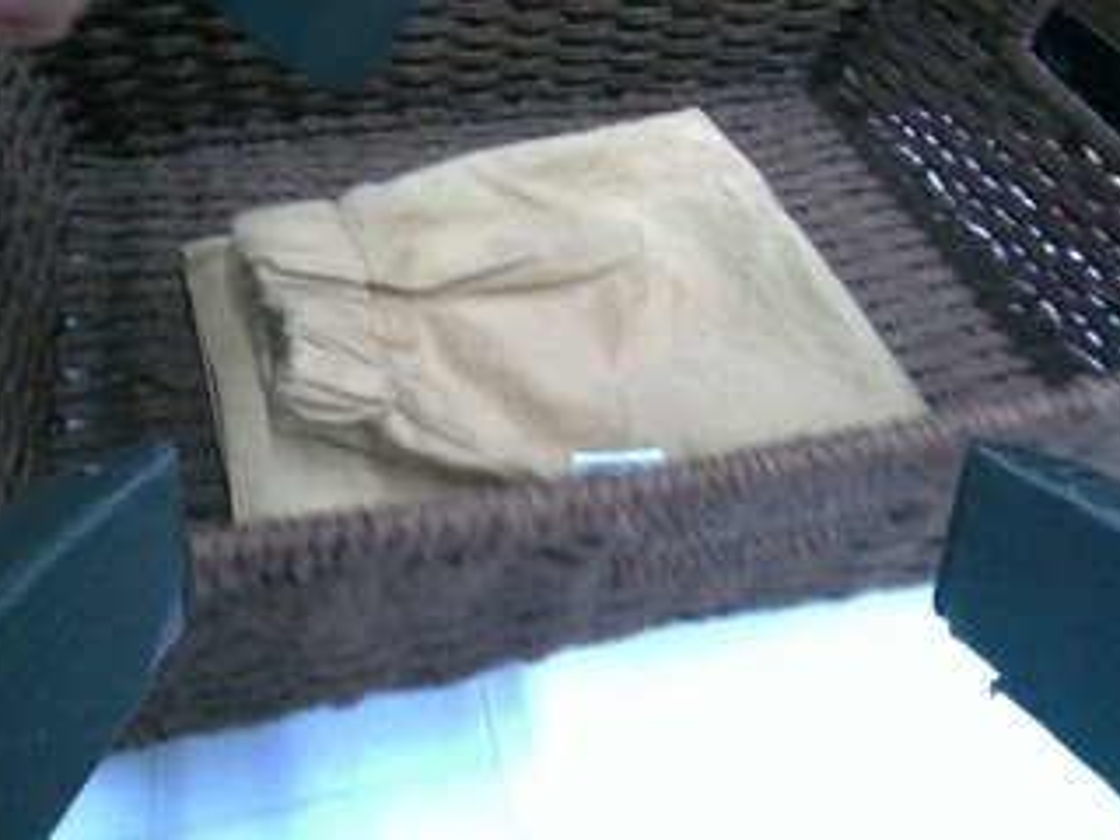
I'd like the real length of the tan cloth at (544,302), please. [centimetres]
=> Around 22.0 cm.
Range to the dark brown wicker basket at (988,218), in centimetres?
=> Around 31.6 cm.
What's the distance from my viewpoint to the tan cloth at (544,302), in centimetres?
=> Around 27.3 cm.
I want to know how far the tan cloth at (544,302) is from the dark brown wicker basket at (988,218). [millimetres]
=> Around 198 mm.
